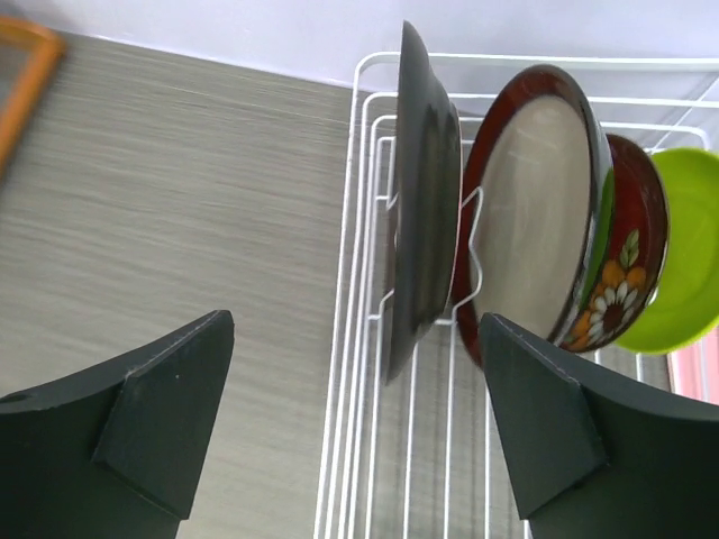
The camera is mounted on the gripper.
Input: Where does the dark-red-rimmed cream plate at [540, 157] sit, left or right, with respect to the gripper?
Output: Pretty sure it's right.
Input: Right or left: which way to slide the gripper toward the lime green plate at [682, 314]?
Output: Should be right.
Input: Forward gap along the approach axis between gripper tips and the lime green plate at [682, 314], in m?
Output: Approximately 0.082 metres.
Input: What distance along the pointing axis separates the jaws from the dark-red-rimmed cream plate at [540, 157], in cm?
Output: Still 14.9 centimetres.
